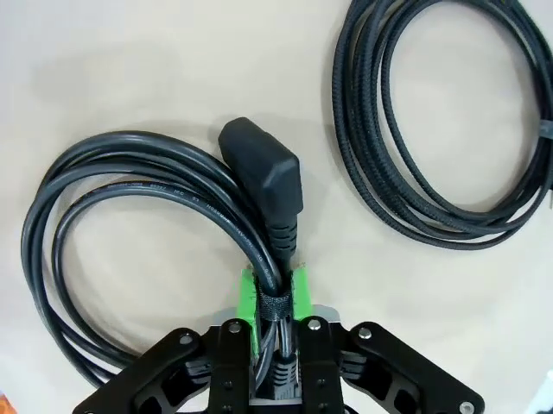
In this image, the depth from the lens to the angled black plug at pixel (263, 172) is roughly 4.0 in.
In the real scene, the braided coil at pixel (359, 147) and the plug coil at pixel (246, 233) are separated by 2.4 in, point to point.
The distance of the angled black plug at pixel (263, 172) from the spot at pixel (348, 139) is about 2.0 in.
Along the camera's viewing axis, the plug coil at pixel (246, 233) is 5.0 in out.
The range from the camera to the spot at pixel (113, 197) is 5.4 in.
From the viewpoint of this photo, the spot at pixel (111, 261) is 5.8 in away.
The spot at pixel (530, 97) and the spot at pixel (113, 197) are 9.6 in apart.
